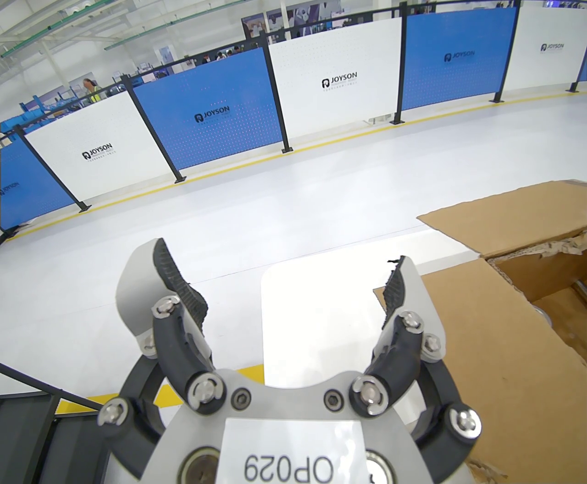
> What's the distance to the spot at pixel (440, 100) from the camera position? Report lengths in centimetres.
260.6 centimetres.
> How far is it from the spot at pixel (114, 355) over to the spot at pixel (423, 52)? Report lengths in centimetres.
Roughly 385.3 centimetres.
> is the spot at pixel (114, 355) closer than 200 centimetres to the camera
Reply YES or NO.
YES
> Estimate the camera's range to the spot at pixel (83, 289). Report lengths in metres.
I'd say 1.580 metres.
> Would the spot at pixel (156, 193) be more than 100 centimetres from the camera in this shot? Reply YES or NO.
YES
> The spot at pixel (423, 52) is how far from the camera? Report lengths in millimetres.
Around 2261 millimetres.
